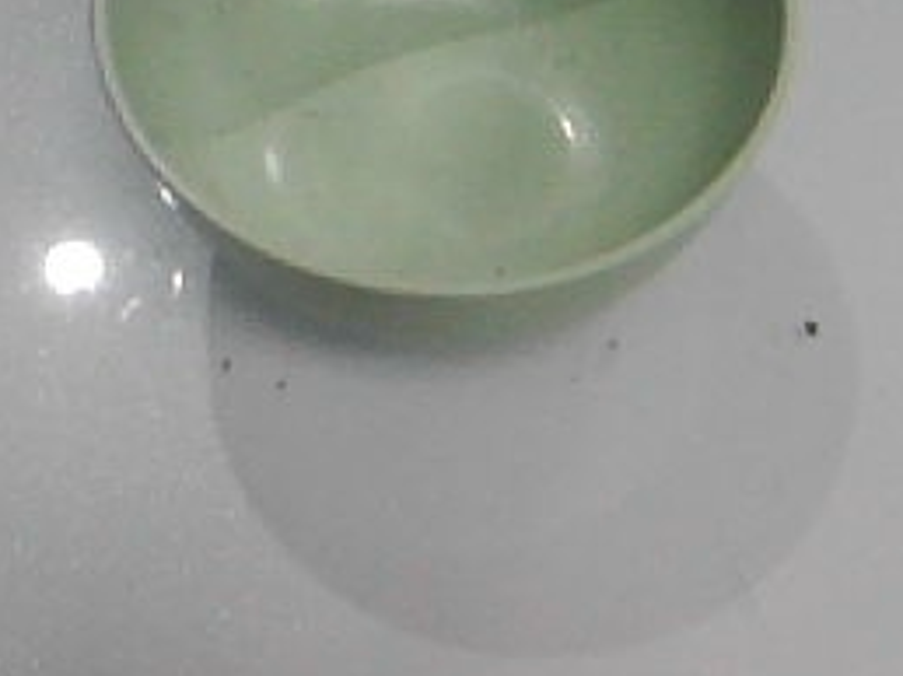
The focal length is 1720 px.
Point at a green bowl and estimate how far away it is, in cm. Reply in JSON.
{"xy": [446, 12], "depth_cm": 40.4}
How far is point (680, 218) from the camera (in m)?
0.31
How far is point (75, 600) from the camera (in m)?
0.33
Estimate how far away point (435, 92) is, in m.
0.40
